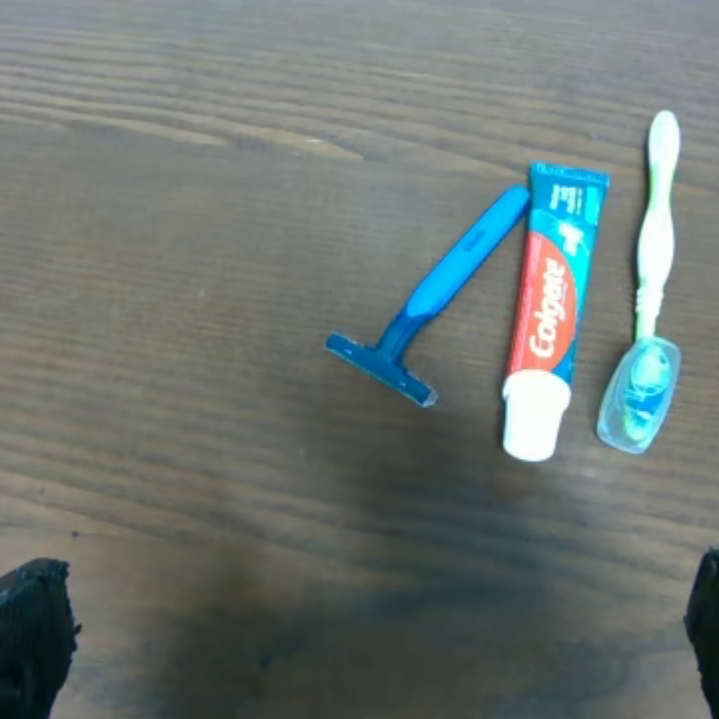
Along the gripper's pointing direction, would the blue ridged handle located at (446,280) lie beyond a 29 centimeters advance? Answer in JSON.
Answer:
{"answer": false}
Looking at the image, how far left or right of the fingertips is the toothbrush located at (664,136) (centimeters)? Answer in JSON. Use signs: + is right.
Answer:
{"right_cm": 13.7}
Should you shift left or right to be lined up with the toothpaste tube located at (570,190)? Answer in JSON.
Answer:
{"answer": "right"}
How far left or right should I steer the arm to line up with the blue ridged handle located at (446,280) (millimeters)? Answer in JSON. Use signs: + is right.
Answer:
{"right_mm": 29}
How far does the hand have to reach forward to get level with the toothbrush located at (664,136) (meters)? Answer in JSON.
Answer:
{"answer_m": 0.243}
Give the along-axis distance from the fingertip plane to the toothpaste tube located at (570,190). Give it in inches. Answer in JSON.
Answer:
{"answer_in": 8.0}
